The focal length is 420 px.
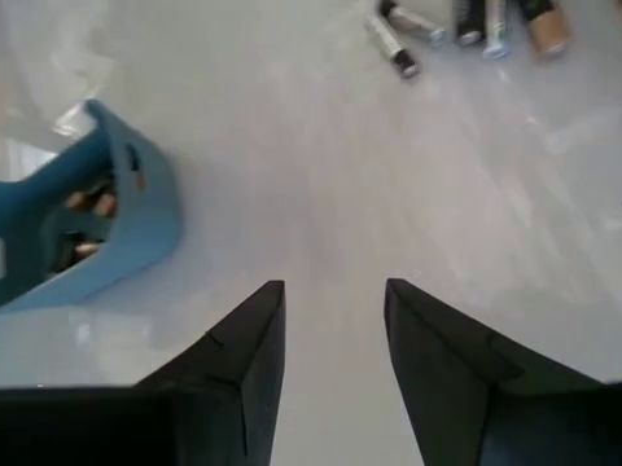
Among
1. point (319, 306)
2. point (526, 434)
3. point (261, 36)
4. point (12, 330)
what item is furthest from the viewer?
point (12, 330)

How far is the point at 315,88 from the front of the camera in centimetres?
25.5

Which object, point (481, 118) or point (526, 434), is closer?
point (526, 434)

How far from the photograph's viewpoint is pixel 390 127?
0.230 m

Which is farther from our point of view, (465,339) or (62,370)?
(62,370)

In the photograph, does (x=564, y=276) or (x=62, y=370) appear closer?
(x=564, y=276)

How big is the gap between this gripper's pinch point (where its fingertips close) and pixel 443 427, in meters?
0.042

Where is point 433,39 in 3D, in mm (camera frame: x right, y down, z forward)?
(65, -104, 226)

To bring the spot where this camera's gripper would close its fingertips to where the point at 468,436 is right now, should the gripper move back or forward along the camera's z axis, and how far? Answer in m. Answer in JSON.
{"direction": "back", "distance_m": 0.043}

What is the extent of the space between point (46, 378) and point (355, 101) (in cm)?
30.2

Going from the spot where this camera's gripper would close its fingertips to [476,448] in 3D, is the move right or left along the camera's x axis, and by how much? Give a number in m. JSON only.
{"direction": "right", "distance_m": 0.019}

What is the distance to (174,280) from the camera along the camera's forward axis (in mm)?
275

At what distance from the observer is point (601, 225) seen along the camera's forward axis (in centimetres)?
18.1

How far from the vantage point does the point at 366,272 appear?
22.1 centimetres

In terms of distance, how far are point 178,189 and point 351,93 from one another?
133 mm

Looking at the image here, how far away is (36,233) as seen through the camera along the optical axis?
12.90 inches

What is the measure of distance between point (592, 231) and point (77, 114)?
0.380 meters

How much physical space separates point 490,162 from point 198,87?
0.203 m

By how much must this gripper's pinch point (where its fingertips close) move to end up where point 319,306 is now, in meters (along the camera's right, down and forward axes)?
(-0.002, 0.022, 0.119)

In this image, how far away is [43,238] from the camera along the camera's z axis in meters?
0.329

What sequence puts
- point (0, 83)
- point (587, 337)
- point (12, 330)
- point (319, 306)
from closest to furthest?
point (587, 337) < point (319, 306) < point (12, 330) < point (0, 83)

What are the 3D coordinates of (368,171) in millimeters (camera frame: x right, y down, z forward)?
(31, -34, 231)

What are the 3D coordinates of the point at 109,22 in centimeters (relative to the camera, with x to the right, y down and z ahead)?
(-17.7, -18.5, 35.9)

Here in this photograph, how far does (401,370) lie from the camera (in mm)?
94

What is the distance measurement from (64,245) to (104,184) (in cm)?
5.5

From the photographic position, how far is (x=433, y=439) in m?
0.079

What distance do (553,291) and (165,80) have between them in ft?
0.946
